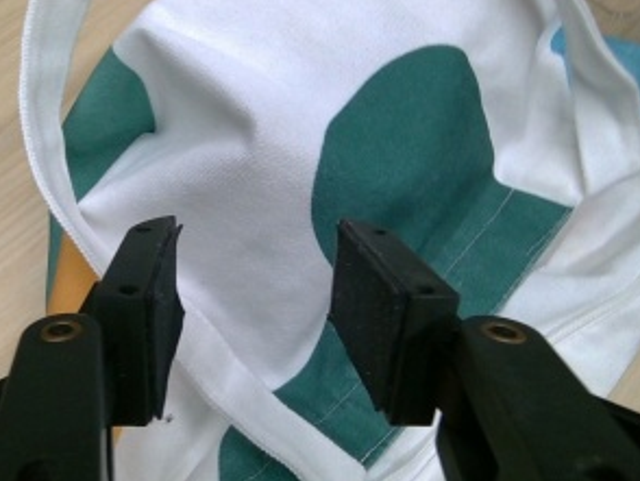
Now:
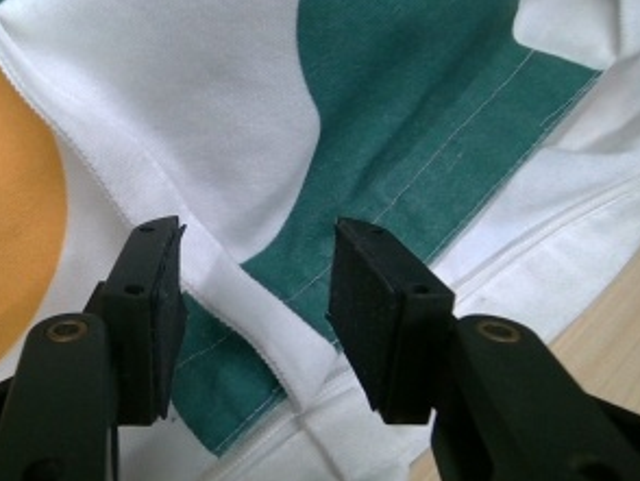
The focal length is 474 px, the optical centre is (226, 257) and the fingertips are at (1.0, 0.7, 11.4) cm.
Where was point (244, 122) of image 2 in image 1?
[275, 280]
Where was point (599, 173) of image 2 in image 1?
[584, 294]
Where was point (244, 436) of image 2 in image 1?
out of view
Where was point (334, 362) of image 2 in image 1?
[364, 478]
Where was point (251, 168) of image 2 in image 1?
[282, 314]
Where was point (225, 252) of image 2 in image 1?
[259, 380]
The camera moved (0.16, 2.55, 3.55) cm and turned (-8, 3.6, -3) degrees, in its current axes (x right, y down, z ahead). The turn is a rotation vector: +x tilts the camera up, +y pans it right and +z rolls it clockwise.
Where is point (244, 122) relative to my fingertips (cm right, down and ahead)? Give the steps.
In image 1: (275, 280)
Lens distortion: small
With the camera's turn undone = (275, 280) rotated by (8, -3.6, 3) degrees = (246, 215)
Disparity in y = 215 - 122 = 93 px
Pixels from centre = 215 - 257 = -42 px
Depth = (focal length · move down - pixels from centre · move ahead) / disparity = (474 · 2.55 - (-42) · 3.55) / 93 = (1208.7 - (-149.1)) / 93 = 1357.8 / 93 = 14.6 cm
Right of the camera = (x - centre x) · depth / focal length = (244 - 226) · 14.6 / 474 = 0.6 cm
Down from the camera = (y - centre y) · depth / focal length = (122 - 257) · 14.6 / 474 = -4.2 cm
Offset = (right, down, depth) - fingertips = (0.6, -4.2, 14.6) - (1.0, 0.7, 11.4) = (-0.4, -4.9, 3.2) cm
Would closing now pinch that exact spot? no
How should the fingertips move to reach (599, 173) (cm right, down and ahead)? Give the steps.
In image 1: (584, 294)
Lens distortion: small
With the camera's turn undone = (584, 294) rotated by (8, -3.6, 3) degrees = (538, 245)
Disparity in y = 245 - 173 = 72 px
Pixels from centre = 245 - 257 = -12 px
Depth = (focal length · move down - pixels from centre · move ahead) / disparity = (474 · 2.55 - (-12) · 3.55) / 72 = (1208.7 - (-42.6)) / 72 = 1251.3 / 72 = 17.4 cm
Right of the camera ≈ 13.9 cm
Down from the camera ≈ -3.1 cm
Offset = (right, down, depth) - fingertips = (13.9, -3.1, 17.4) - (1.0, 0.7, 11.4) = (12.9, -3.8, 6.0) cm
Would closing now pinch that exact spot? no
